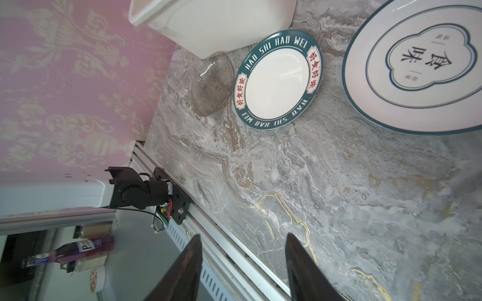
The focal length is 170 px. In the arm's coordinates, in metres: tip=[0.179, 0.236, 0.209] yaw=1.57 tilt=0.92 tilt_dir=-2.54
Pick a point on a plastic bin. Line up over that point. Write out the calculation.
Plastic bin: at (209, 26)
Going straight down, the gripper lands at: (321, 211)
Error right in the picture ~ -0.146 m
Error up in the picture ~ 0.325 m
Picture right, in the arm's axes = (cos(yaw), sin(yaw)) = (cos(1.57), sin(1.57)) = (0.001, 1.000)
Picture up, in the arm's axes = (-sin(yaw), cos(yaw)) = (-1.000, 0.001)
Move = error right * picture right + error up * picture up = -0.146 * (0.001, 1.000) + 0.325 * (-1.000, 0.001) = (-0.325, -0.146) m
New position = tip + move = (0.179, 0.236) + (-0.325, -0.146) = (-0.146, 0.090) m
Length of the move = sqrt((-0.325)**2 + (-0.146)**2) = 0.356 m
Lined up before moving (within 0.02 m)? 0.356 >= 0.02, so no
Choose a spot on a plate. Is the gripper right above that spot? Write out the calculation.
Plate: at (278, 77)
Going straight down, the gripper lands at: (321, 211)
Error right in the picture ~ -0.047 m
Error up in the picture ~ 0.226 m
Picture right, in the arm's axes = (cos(yaw), sin(yaw)) = (cos(1.57), sin(1.57)) = (0.001, 1.000)
Picture up, in the arm's axes = (-sin(yaw), cos(yaw)) = (-1.000, 0.001)
Move = error right * picture right + error up * picture up = -0.047 * (0.001, 1.000) + 0.226 * (-1.000, 0.001) = (-0.226, -0.047) m
New position = tip + move = (0.179, 0.236) + (-0.226, -0.047) = (-0.047, 0.189) m
Length of the move = sqrt((-0.226)**2 + (-0.047)**2) = 0.231 m
Lined up (within 0.02 m)? 0.231 >= 0.02, so no
